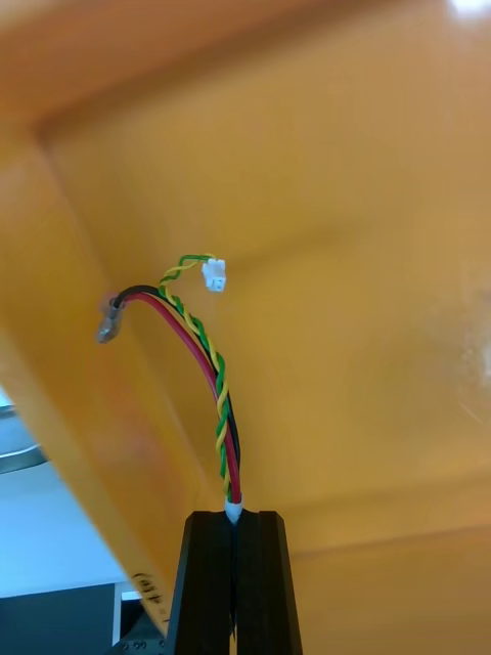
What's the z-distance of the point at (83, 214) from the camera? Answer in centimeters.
Looks like 17 centimeters.
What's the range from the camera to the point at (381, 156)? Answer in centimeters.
Depth: 15 centimeters.
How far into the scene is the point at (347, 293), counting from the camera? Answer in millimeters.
The depth is 175 millimeters.
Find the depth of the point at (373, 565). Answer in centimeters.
Roughly 23 centimeters from the viewpoint.
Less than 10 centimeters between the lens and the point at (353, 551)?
No
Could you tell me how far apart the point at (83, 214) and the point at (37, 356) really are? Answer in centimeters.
Estimated: 7 centimeters.
